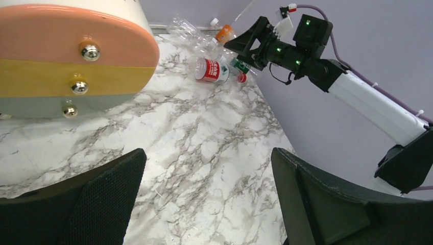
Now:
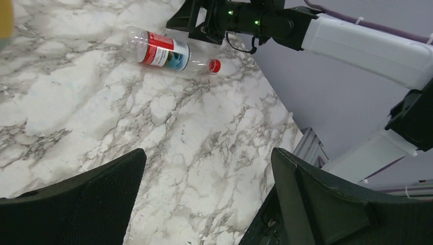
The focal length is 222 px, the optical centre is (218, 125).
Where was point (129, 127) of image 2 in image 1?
[186, 162]
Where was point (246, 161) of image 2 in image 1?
[269, 204]
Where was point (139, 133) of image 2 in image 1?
[192, 168]
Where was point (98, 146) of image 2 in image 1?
[164, 173]
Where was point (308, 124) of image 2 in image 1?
hidden
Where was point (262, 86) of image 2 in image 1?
[283, 142]
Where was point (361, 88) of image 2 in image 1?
[368, 152]
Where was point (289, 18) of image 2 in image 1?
moved
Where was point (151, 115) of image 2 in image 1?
[201, 155]
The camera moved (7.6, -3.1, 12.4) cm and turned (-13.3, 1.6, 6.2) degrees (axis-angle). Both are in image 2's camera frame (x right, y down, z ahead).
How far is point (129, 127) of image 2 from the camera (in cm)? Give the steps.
Same point in image 1: (186, 162)
Lens distortion: small
With the camera's turn undone = (186, 162) rotated by (13.3, -1.6, -6.2) degrees = (181, 114)
Disparity in x = 181 - 129 = 52 px
Pixels from centre = 181 - 218 = -37 px
Depth = (focal length * move right - pixels from centre * move ahead) / disparity = (222 * 7.6 - (-37) * 12.4) / 52 = (1687.2 - (-458.8)) / 52 = 2146 / 52 = 41.3 cm
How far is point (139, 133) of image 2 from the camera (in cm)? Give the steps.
Same point in image 1: (192, 168)
Lens distortion: small
With the camera's turn undone = (192, 168) rotated by (13.3, -1.6, -6.2) degrees = (188, 119)
Disparity in x = 188 - 139 = 49 px
Pixels from centre = 188 - 218 = -30 px
Depth = (focal length * move right - pixels from centre * move ahead) / disparity = (222 * 7.6 - (-30) * 12.4) / 49 = (1687.2 - (-372)) / 49 = 2059.2 / 49 = 42.0 cm
